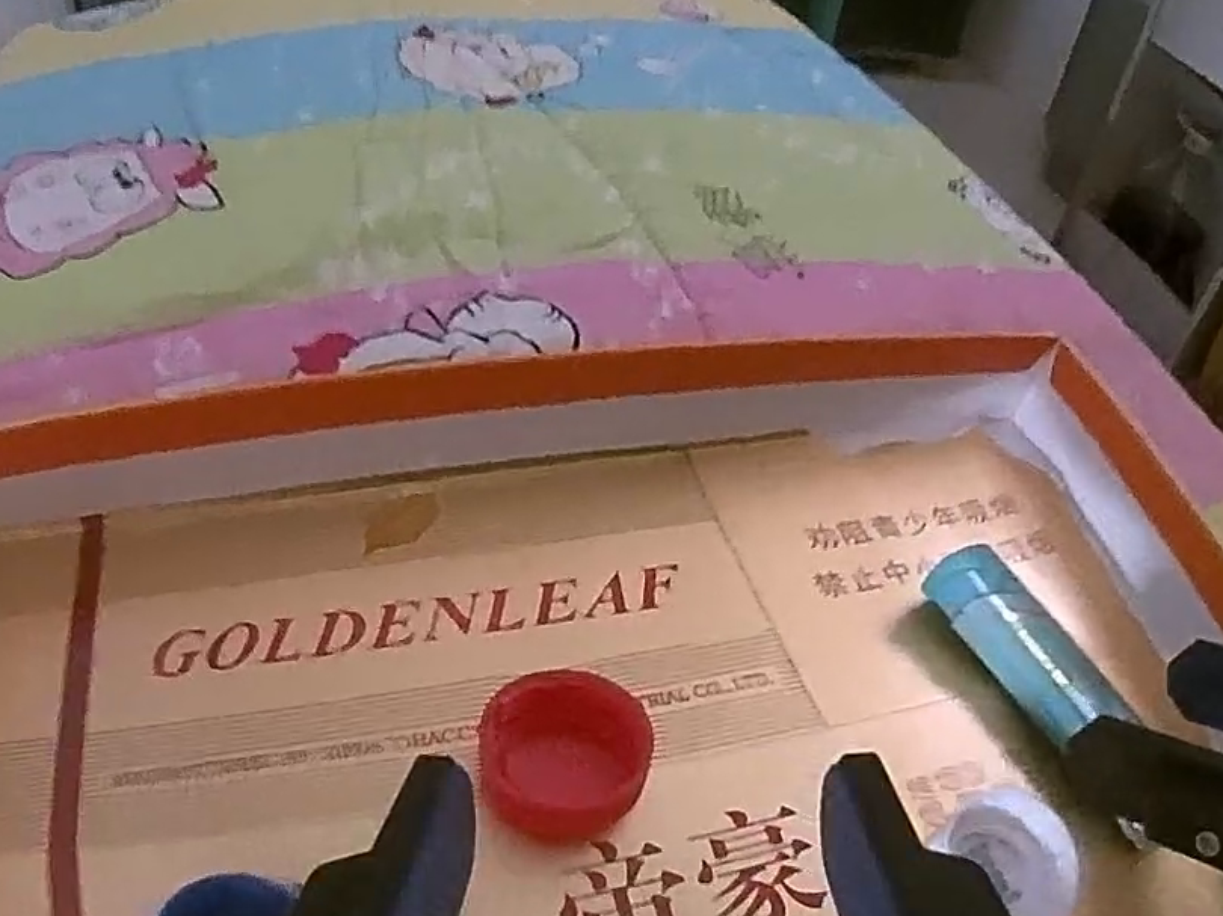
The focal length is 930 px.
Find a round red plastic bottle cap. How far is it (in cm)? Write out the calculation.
Location: (568, 749)
Endpoints: (565, 669), (565, 847)
Size in the image = 847 - 669 = 178 px
Actual size ≈ 3.2 cm
Distance from the camera = focal length × actual size / size in the image = 930 × 3.2 / 178 = 16.7 cm
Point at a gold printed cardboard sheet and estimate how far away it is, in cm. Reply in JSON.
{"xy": [425, 633], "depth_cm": 18.5}
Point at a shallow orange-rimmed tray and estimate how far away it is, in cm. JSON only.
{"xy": [500, 384], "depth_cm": 20.2}
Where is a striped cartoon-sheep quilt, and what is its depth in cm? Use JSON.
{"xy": [425, 165], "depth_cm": 31.5}
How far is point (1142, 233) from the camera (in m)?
1.314
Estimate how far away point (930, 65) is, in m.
2.013
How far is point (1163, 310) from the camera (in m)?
1.260
